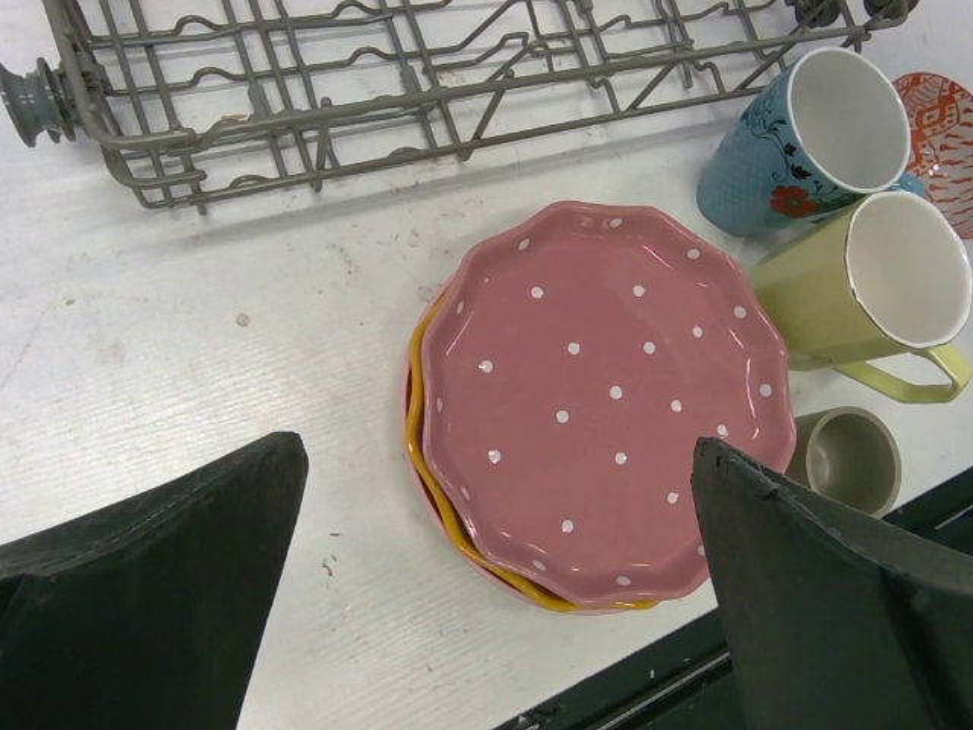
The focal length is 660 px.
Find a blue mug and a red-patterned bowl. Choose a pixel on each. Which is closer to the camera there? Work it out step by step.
Blue mug: at (791, 143), depth ≈ 33.3 cm
Red-patterned bowl: at (955, 143), depth ≈ 46.3 cm
Depths: 33.3 < 46.3
Closer to the camera: blue mug
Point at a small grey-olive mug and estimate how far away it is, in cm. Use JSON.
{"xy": [846, 460], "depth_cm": 40.3}
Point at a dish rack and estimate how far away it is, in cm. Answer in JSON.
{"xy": [335, 107], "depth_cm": 33.2}
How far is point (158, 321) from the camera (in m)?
0.318
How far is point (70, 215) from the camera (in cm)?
31.4
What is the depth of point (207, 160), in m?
0.337
